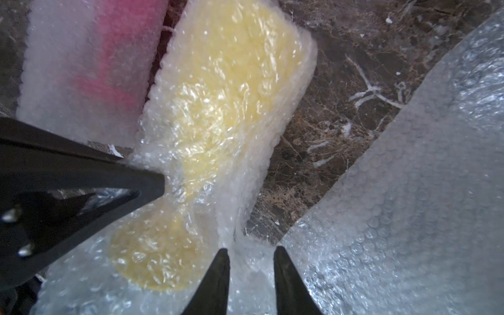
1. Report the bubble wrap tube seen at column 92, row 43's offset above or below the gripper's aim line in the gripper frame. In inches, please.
4.0 in up relative to the gripper axis.
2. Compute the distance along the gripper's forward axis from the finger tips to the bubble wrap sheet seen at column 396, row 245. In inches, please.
Approximately 2.1 in.
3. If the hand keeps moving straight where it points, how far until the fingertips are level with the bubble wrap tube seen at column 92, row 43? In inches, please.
The bubble wrap tube seen at column 92, row 43 is 4.4 in ahead.
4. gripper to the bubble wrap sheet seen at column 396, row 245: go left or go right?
Should be right.
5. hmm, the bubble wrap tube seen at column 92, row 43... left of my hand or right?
Hmm, left.
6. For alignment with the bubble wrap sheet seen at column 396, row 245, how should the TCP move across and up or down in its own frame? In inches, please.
To line the gripper up with the bubble wrap sheet seen at column 396, row 245 in its own frame, it should move 5.4 in right and 2.3 in down.
